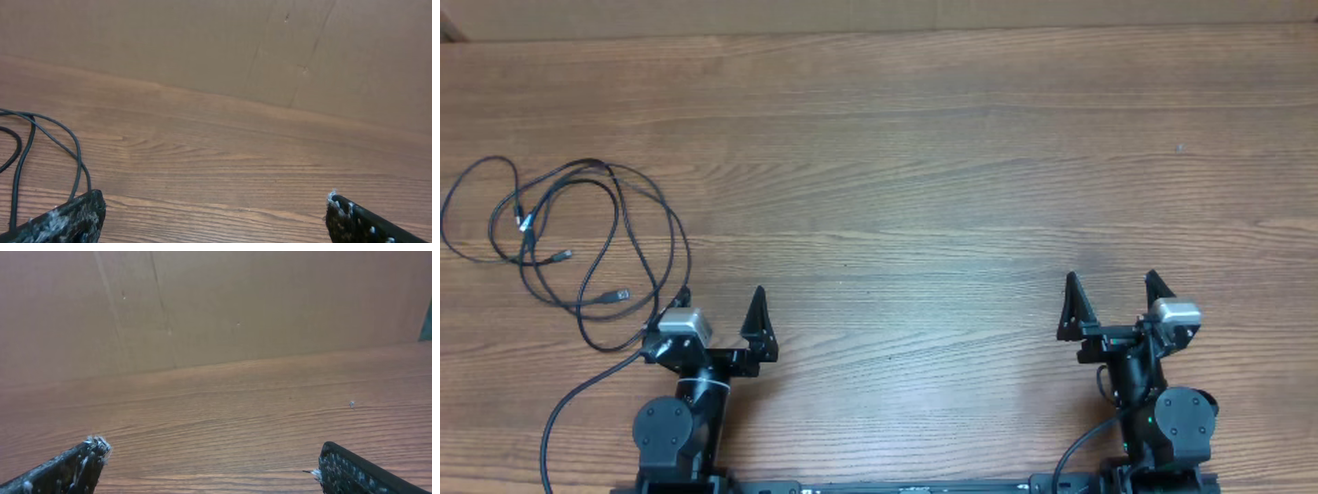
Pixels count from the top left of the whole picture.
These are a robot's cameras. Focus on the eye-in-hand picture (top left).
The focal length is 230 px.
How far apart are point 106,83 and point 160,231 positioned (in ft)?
1.299

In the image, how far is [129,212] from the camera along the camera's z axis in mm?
266

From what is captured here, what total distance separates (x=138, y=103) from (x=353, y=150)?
0.492m

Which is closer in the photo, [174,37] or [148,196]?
[148,196]

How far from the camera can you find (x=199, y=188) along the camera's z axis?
323 mm

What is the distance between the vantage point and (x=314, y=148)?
487 mm

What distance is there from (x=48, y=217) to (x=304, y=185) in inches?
14.79

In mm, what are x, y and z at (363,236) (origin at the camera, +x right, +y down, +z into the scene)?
(48, 37, 72)

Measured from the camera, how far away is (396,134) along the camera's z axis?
66.5 centimetres

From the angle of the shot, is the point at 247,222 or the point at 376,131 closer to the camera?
the point at 247,222

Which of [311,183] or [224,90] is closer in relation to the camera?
[311,183]

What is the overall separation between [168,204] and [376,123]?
0.708 meters

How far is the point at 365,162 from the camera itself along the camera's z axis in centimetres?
48.6

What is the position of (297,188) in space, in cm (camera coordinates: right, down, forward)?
(13.3, 10.8, 36.8)

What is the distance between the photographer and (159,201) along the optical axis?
11.33 inches

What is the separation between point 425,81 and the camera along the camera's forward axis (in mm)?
648

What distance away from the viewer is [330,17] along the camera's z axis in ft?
1.796
